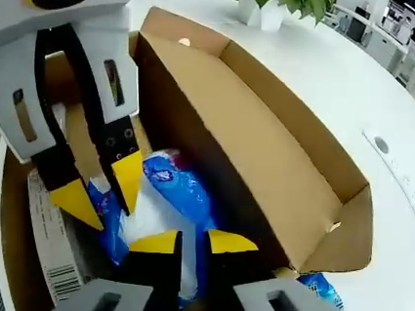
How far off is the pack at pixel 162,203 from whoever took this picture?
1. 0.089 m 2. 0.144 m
2
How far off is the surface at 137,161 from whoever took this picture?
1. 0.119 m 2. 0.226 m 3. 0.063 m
1
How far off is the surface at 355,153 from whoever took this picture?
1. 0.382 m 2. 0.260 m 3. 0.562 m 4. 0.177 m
2
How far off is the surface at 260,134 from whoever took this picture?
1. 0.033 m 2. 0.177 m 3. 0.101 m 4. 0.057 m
2
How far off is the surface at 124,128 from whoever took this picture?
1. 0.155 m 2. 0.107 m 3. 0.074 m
2
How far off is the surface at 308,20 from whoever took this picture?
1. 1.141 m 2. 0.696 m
2
